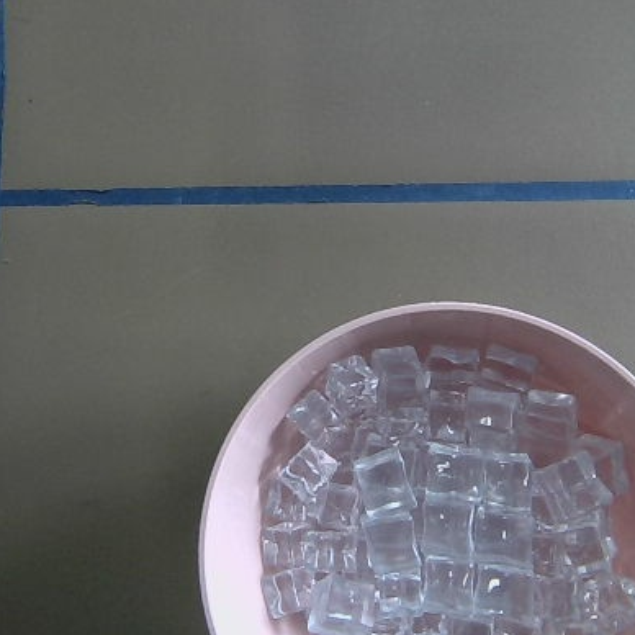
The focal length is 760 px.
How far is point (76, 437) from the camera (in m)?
0.424
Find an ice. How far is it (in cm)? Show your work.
Position in the image: (285, 589)
Edges: (266, 598), (313, 585)
Span in the image = √((313 - 266)² + (598 - 585)²) = 49 px
Real span ≈ 2.3 cm
Depth = focal length × real span / span in the image = 760 × 2.3 / 49 = 35.7 cm
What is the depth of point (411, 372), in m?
0.348
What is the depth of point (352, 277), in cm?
41.0
